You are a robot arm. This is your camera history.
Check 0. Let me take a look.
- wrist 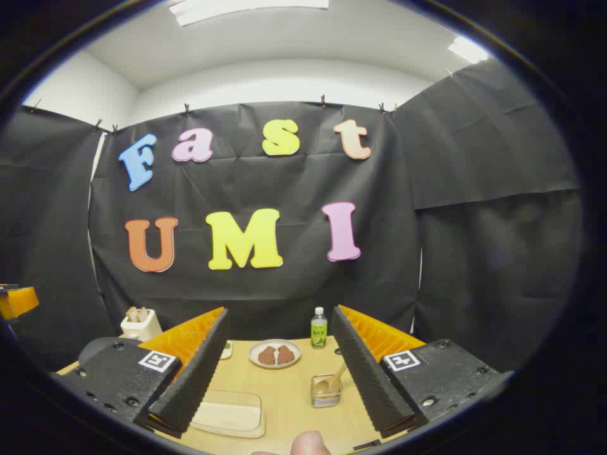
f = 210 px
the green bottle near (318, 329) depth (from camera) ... 68 cm
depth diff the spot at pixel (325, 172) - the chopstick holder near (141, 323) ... 55 cm
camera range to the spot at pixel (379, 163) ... 105 cm
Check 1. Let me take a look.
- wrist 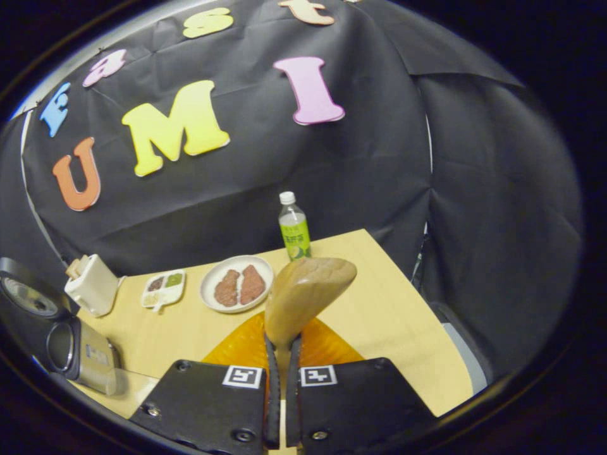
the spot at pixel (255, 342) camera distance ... 9 cm
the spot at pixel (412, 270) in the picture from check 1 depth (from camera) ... 100 cm
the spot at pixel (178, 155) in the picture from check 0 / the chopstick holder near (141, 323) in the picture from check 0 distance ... 94 cm
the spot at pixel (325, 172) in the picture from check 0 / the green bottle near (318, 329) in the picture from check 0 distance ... 84 cm
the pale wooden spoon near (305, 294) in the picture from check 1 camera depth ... 8 cm
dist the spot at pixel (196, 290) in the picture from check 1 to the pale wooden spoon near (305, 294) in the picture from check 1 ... 52 cm
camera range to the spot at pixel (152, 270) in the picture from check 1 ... 67 cm
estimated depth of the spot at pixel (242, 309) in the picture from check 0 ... 88 cm
